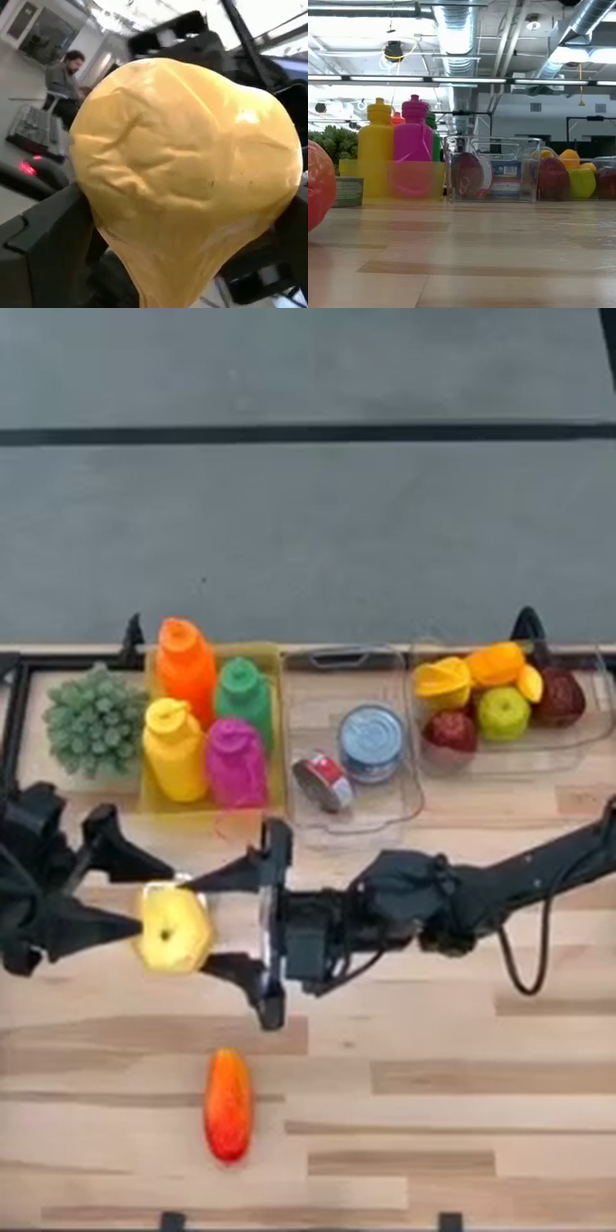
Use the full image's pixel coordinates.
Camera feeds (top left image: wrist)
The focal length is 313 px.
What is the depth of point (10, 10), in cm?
488.9
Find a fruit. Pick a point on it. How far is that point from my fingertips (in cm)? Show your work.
Where the fingertips would meet: at (183, 189), depth ≈ 10.9 cm
Fruit: at (181, 145), depth ≈ 8.2 cm
Ahead = object depth - fingertip depth = 8.2 - 10.9 = -2.7 cm
Right of the fingertips ≈ -0.3 cm
Down from the fingertips ≈ -1.6 cm
Total distance = √(ahead² + right² + down²) = √((-2.7)² + (-0.3)² + (-1.6)²) = 3.2 cm
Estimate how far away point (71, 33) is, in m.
4.936
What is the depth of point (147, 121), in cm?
8.4
